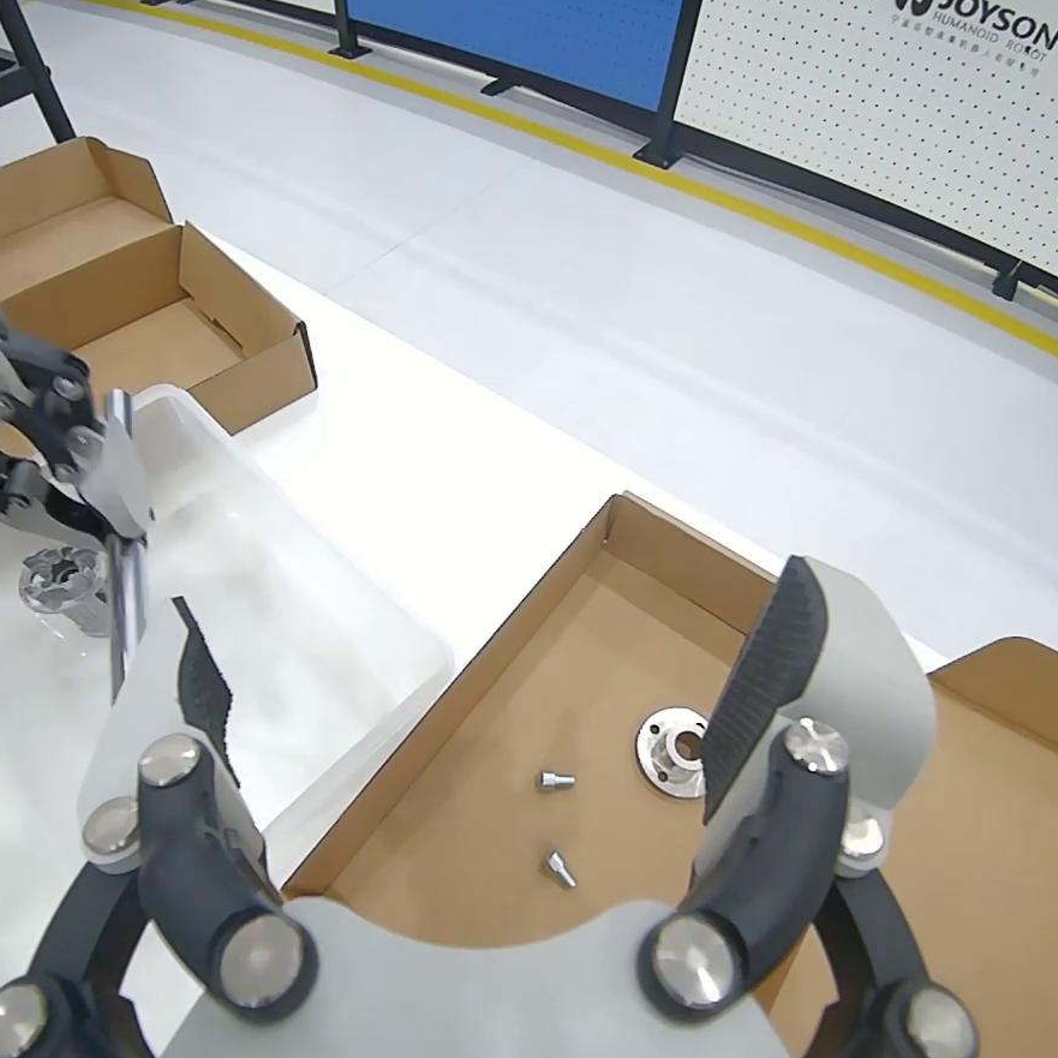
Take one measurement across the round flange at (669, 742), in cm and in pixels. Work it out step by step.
True size ≈ 5.1 cm
Edge pixels: (668, 796), (671, 707)
Size in pixels = √((671 - 668)² + (796 - 707)²) = 89 px
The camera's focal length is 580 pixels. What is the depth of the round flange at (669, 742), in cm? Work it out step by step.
Distance = focal length · true size / size in pixels = 580 · 5.1 / 89 = 33.2 cm
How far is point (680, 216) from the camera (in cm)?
143.6
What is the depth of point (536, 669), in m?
0.379
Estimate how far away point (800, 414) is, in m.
1.133
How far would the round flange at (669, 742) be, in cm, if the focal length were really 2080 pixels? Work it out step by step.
Distance = focal length · true size / size in pixels = 2080 · 5.1 / 89 = 119.2 cm
